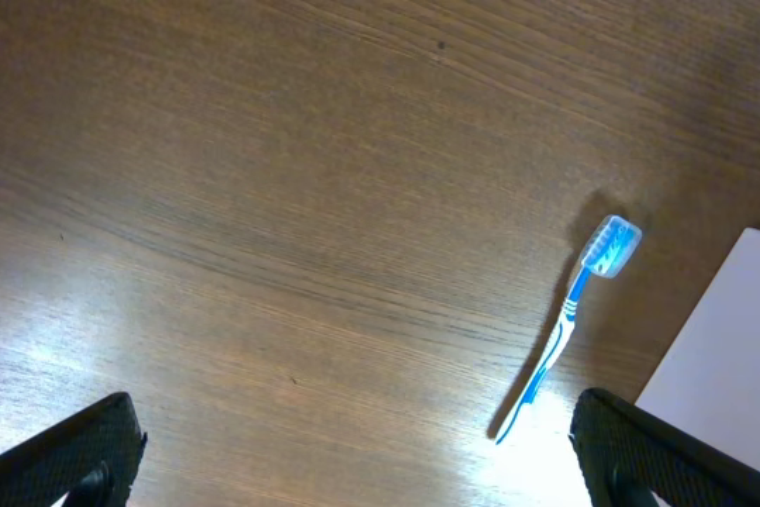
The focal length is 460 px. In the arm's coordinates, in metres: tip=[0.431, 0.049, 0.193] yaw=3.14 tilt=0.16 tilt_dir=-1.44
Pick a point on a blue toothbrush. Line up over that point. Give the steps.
Blue toothbrush: pixel (615, 238)
Going straight down, the gripper lands at: (367, 213)
Offset right in the picture ~ 0.151 m
Offset up in the picture ~ -0.011 m
Picture right, in the arm's axes = (cos(yaw), sin(yaw)) = (cos(3.14), sin(3.14)) = (-1.000, 0.002)
Picture up, in the arm's axes = (-sin(yaw), cos(yaw)) = (-0.002, -1.000)
Move = offset right * picture right + offset up * picture up = 0.151 * (-1.000, 0.002) + (-0.011) * (-0.002, -1.000) = (-0.151, 0.011) m
Goal = tip + move = (0.431, 0.049) + (-0.151, 0.011) = (0.280, 0.060) m
Length of the move = sqrt((-0.151)**2 + 0.011**2) = 0.151 m
Already lined up (within 0.02 m)? 0.151 >= 0.02, so no
